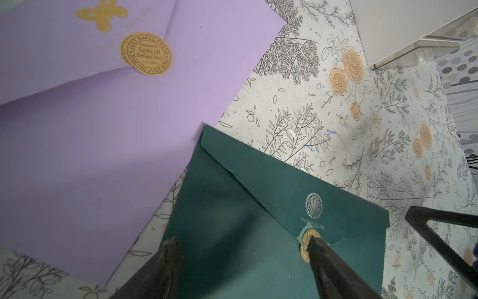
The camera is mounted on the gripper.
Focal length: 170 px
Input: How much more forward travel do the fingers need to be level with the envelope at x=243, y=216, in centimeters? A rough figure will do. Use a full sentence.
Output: Projected onto the approach axis, the distance from the fingertips to the envelope at x=243, y=216 comes to 2 cm.
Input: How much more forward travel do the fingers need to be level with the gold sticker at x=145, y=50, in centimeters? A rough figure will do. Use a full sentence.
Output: Projected onto the approach axis, the distance from the fingertips to the gold sticker at x=145, y=50 comes to 5 cm.
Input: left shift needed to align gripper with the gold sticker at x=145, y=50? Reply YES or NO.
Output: YES
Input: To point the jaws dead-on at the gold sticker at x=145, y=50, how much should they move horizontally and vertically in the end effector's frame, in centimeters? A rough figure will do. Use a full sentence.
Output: The in-plane displacement from the gripper axis to the gold sticker at x=145, y=50 amounts to 6 cm left and 9 cm up.
